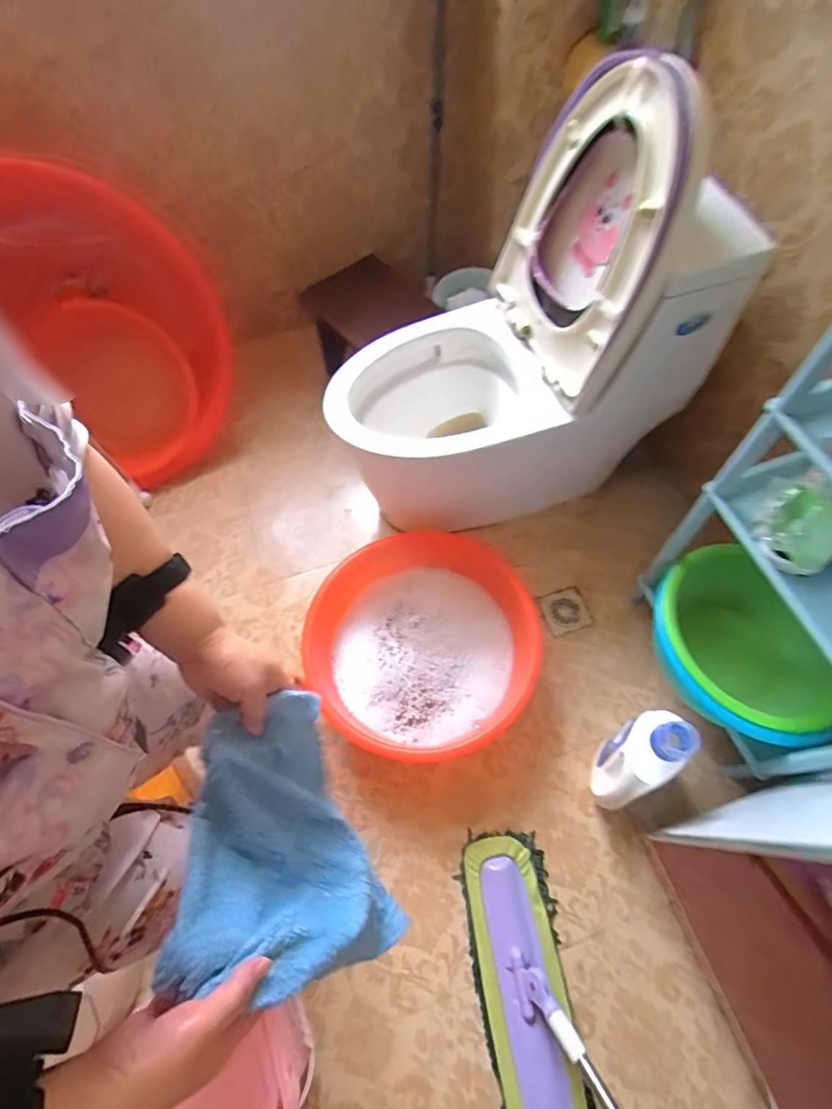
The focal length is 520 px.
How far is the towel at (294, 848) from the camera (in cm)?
48.0
